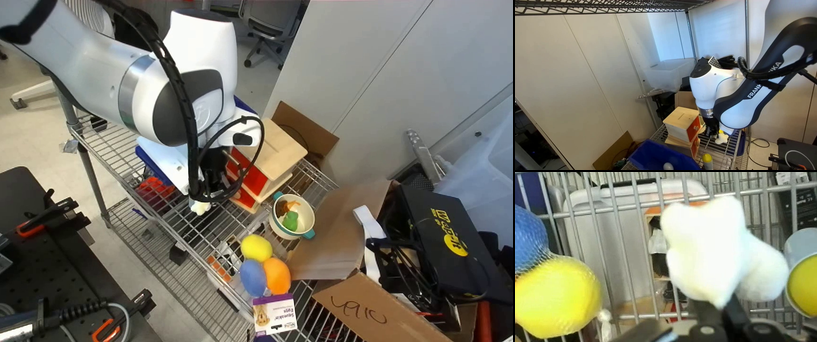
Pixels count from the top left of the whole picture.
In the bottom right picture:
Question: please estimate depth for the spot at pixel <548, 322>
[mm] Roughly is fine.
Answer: approx. 316 millimeters

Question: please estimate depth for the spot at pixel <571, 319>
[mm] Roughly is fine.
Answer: approx. 316 millimeters

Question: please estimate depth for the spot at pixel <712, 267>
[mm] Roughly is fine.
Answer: approx. 158 millimeters

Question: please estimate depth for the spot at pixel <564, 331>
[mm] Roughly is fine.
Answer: approx. 323 millimeters

